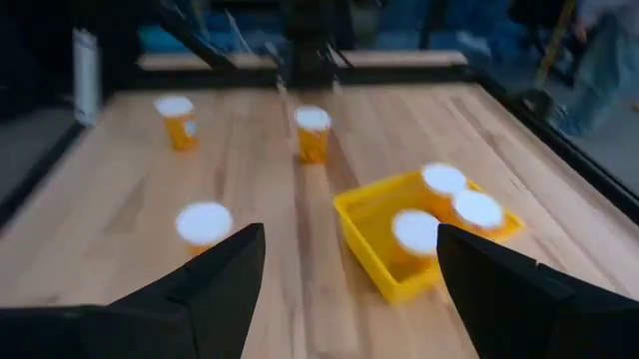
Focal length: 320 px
1. i need the depth for the spot at pixel column 74, row 80
Round it. Spell it out.
Fifty-four centimetres
2. What distance separates the spot at pixel column 272, row 60 from the camera? Round it. Spell it out.
Seventy-one centimetres
3. Find the distance between the spot at pixel column 589, row 224 and the camera. Round it. Spell it out.
Thirty-nine centimetres
4. From the camera, how far is the spot at pixel column 44, row 138? Round it. Spell it out.
Forty-seven centimetres
5. Check: the spot at pixel column 209, row 78 nearer than 100 centimetres to camera? Yes or no?
Yes
6. Range to the spot at pixel column 148, row 213? Round it. Spell it out.
Thirty-seven centimetres
7. Can you tell if the spot at pixel column 277, row 76 is more than 40 centimetres away from the camera? Yes or no?
Yes
8. What's the length of the vector from the spot at pixel column 589, row 224 to the spot at pixel column 44, row 138? Round it. Spell it out.
Seventy-four centimetres
